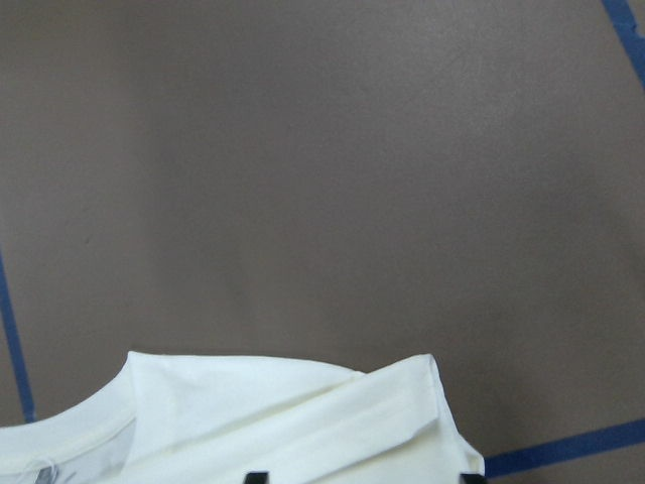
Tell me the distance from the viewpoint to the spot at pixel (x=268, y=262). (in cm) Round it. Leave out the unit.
27

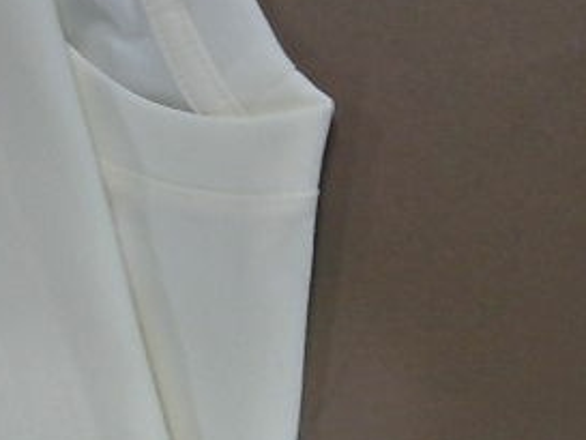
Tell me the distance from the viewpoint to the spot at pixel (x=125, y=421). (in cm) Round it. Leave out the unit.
27

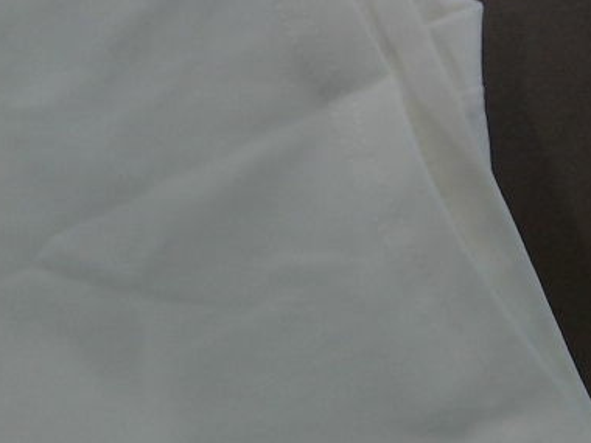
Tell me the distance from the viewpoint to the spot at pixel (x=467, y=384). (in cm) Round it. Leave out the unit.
19

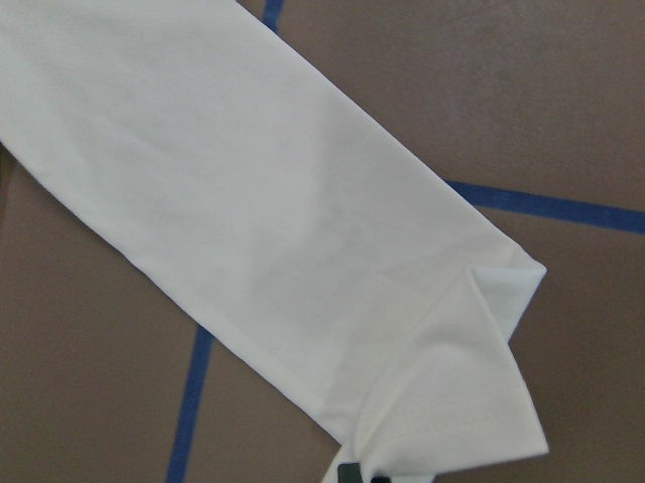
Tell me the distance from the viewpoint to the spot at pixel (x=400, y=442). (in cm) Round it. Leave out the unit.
17

